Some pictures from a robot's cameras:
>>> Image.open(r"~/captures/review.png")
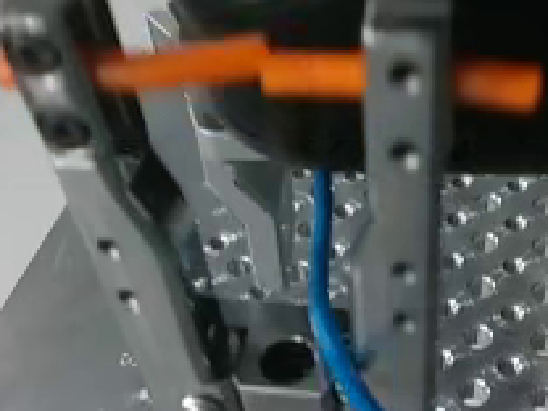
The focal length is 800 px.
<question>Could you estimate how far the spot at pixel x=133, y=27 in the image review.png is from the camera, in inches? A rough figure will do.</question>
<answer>68 inches</answer>
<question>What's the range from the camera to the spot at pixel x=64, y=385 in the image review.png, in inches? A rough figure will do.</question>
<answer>10 inches</answer>
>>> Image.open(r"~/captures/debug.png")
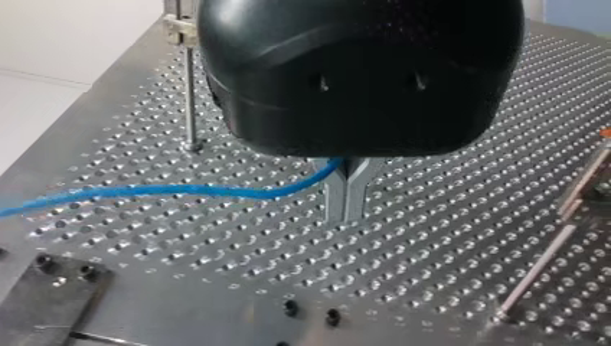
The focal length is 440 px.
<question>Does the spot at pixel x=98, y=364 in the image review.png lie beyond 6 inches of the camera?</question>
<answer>yes</answer>
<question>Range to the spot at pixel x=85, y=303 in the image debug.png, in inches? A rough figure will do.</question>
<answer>11 inches</answer>
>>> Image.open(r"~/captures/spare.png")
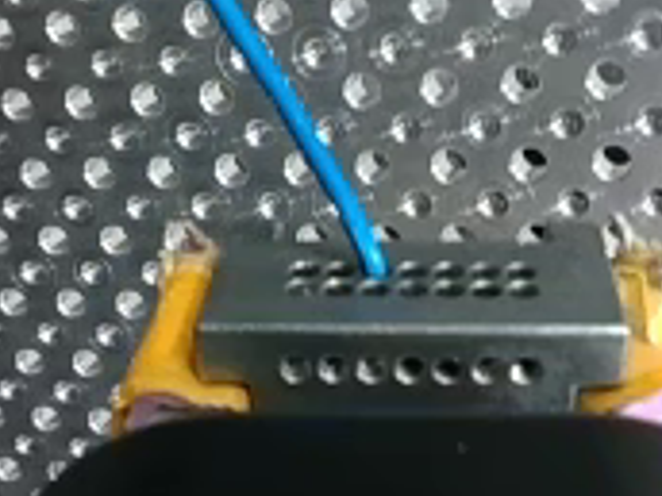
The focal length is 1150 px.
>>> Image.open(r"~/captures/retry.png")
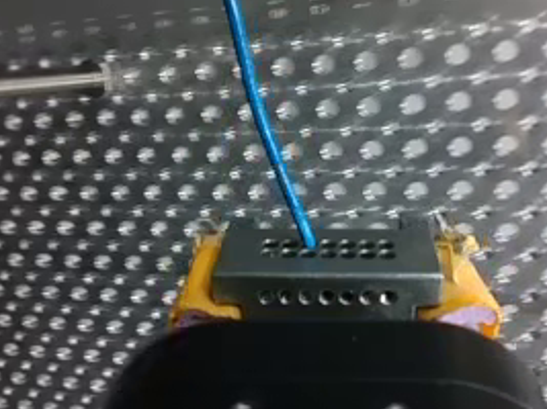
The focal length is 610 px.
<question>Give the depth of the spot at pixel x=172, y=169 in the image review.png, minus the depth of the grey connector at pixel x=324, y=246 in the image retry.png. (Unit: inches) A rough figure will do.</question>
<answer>7 inches</answer>
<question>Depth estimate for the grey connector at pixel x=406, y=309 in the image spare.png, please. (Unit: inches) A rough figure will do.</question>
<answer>5 inches</answer>
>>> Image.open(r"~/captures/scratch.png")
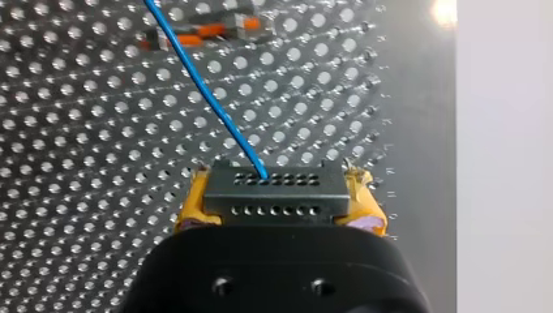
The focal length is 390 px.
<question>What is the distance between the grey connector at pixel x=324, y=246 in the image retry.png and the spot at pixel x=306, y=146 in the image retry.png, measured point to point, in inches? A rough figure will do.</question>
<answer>7 inches</answer>
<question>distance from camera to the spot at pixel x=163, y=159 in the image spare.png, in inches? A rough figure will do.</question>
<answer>12 inches</answer>
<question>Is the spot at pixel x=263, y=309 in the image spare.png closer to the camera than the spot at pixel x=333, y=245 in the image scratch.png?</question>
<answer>no</answer>
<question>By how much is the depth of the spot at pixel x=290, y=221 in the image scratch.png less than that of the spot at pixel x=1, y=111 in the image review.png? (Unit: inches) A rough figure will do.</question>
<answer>57 inches</answer>
